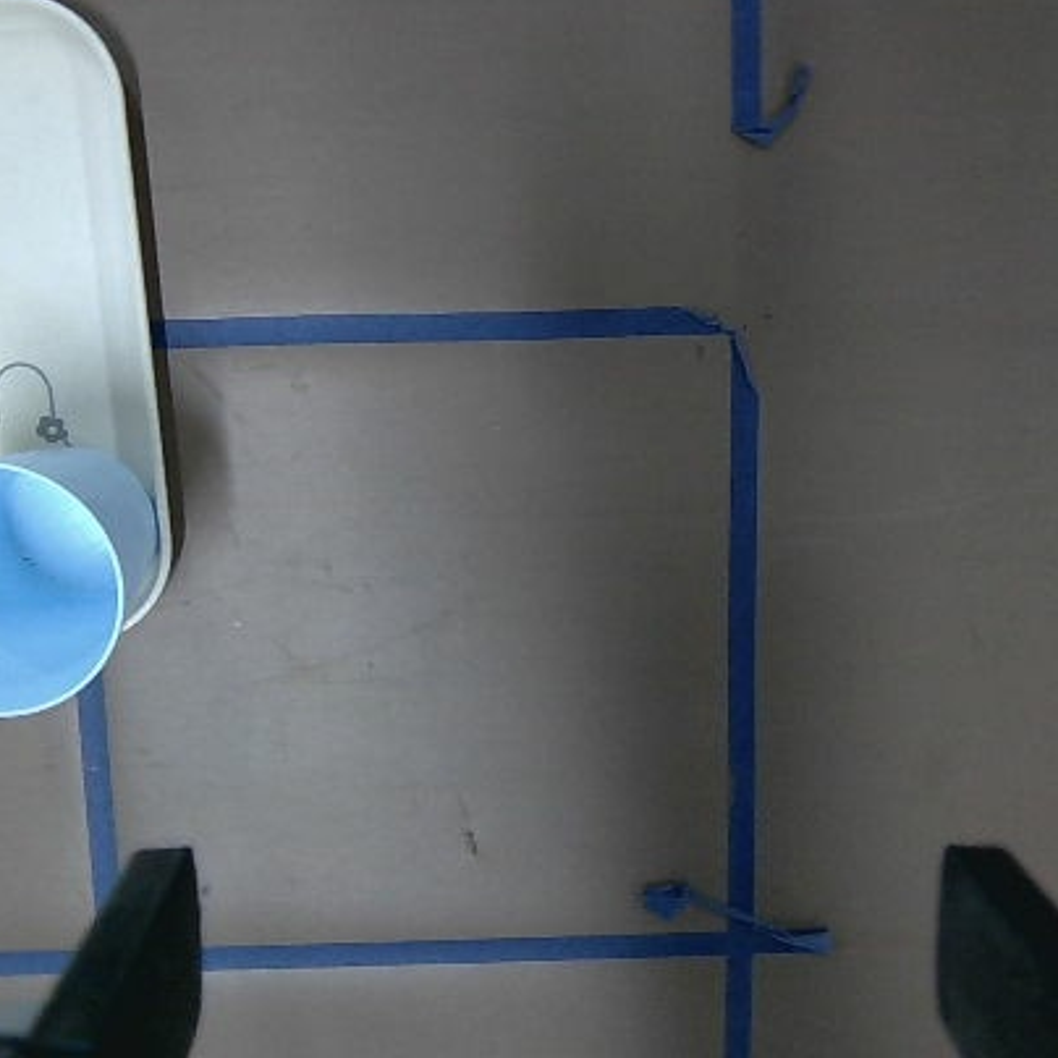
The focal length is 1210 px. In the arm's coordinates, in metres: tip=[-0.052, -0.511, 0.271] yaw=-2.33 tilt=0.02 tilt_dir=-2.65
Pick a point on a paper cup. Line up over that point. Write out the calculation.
Paper cup: at (3, 574)
Where the gripper would land: (511, 501)
Error right in the image ~ -0.177 m
Error up in the image ~ -0.017 m
Image right, in the arm's axes = (cos(yaw), sin(yaw)) = (cos(-2.33), sin(-2.33)) = (-0.688, -0.725)
Image up, in the arm's axes = (-sin(yaw), cos(yaw)) = (0.725, -0.688)
Move = error right * image right + error up * image up = -0.177 * (-0.688, -0.725) + (-0.017) * (0.725, -0.688) = (0.109, 0.140) m
New position = tip + move = (-0.052, -0.511) + (0.109, 0.140) = (0.057, -0.371) m
Length of the move = sqrt(0.109**2 + 0.140**2) = 0.177 m
Lined up before moving (within 0.02 m)? 0.177 >= 0.02, so no
